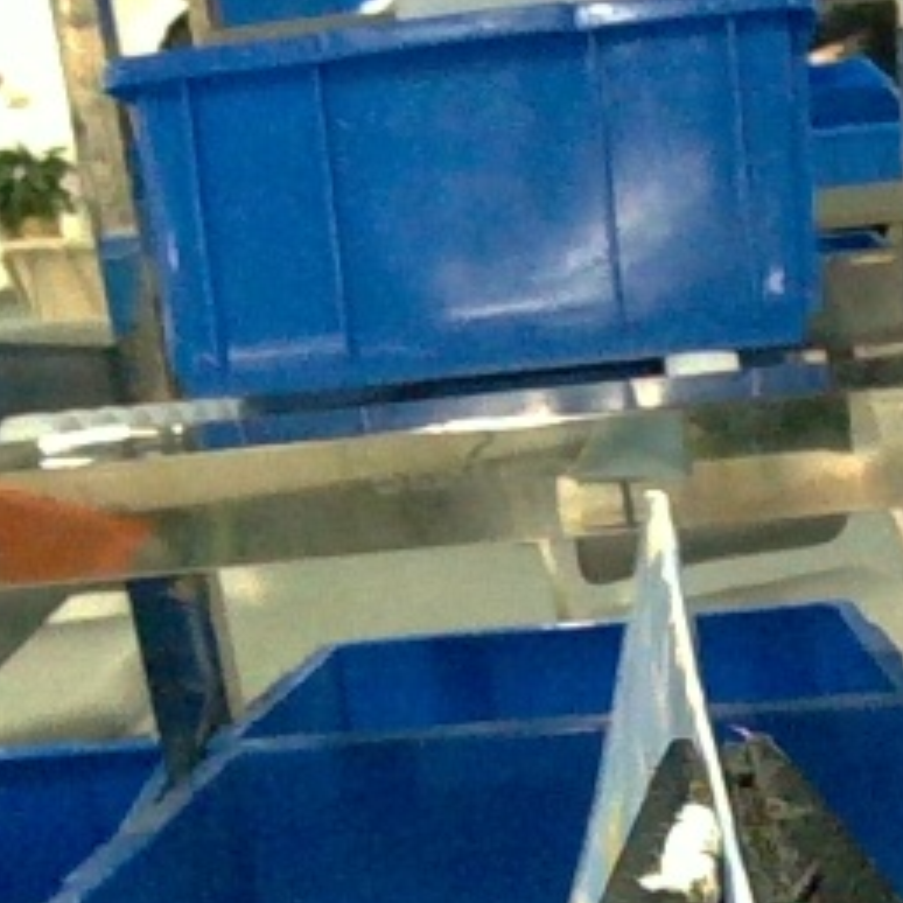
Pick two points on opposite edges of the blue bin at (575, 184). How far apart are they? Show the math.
True size ≈ 32.3 cm
Edges: (152, 228), (807, 160)
Size in the image = √((807 − 152)² + (228 − 160)²) = 659 px
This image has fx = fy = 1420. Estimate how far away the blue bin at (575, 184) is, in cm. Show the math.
Depth = focal length × true size / size in the image = 1420 × 32.3 / 659 = 69.6 cm
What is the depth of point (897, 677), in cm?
93.8
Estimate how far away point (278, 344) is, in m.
0.706
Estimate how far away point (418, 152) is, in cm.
68.4
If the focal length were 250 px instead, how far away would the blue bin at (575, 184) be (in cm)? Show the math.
Depth = focal length × true size / size in the image = 250 × 32.3 / 659 = 12.3 cm
